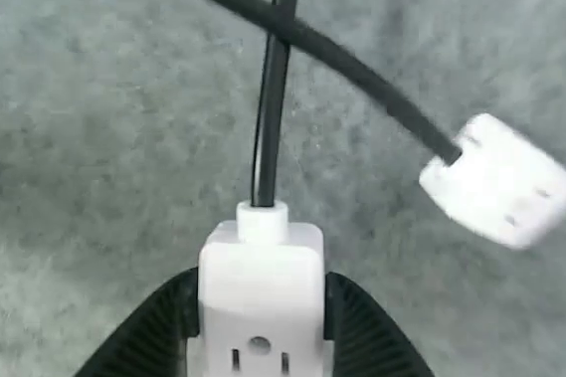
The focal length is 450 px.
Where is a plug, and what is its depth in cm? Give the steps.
Pixel: (506, 191)
Edge pixels: (470, 228), (534, 147)
Apparent span = sqrt((534 - 470)**2 + (228 - 147)**2) = 103 px
True span ~ 3.3 cm
Depth = focal length * true span / apparent span = 450 * 3.3 / 103 = 14.4 cm
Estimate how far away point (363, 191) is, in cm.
17.5
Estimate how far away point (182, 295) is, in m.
0.113
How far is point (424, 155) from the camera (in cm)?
16.7
